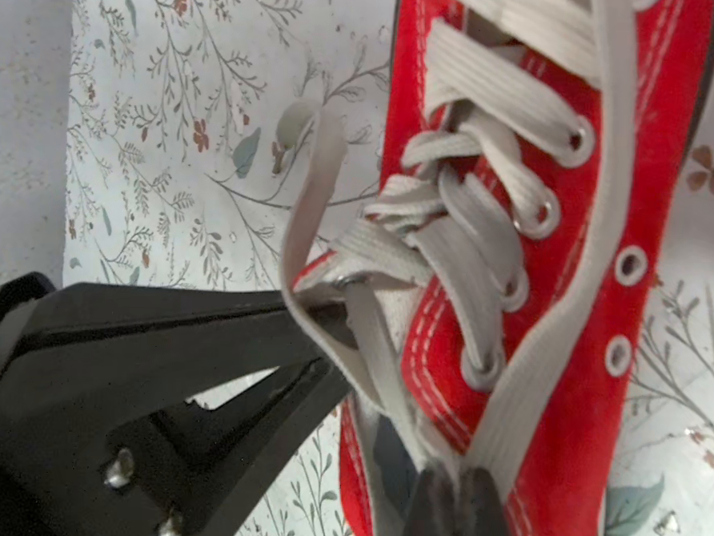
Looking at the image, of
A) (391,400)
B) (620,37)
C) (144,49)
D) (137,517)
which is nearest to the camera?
(620,37)

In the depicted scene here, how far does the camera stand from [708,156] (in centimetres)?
12.1

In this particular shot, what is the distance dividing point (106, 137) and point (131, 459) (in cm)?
35.7

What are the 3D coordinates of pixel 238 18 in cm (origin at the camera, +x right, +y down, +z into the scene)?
(-6.0, -12.1, 28.2)

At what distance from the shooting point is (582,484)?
115mm

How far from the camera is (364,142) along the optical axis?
0.724 ft

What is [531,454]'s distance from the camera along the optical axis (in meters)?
0.11

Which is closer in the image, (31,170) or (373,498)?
(373,498)

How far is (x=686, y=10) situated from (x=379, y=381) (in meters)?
0.09

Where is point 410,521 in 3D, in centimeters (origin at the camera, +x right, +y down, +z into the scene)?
(0.9, 3.5, 8.5)

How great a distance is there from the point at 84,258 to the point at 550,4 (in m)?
0.49

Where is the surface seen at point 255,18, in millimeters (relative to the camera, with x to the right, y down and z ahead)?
(-49, -117, 269)

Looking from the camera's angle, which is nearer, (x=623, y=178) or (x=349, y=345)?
(x=623, y=178)

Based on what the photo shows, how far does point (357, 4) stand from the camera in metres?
0.21

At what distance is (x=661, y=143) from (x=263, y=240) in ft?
0.73

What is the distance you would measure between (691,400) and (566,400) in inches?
2.16

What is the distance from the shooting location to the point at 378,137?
21.5cm

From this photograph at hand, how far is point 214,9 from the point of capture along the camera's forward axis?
11.74 inches

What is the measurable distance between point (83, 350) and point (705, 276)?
0.14 meters

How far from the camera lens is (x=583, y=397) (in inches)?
4.27

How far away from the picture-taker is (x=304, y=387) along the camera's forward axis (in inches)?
5.76

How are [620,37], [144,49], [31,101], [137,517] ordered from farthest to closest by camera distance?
[31,101], [144,49], [137,517], [620,37]

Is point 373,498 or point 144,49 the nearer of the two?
point 373,498
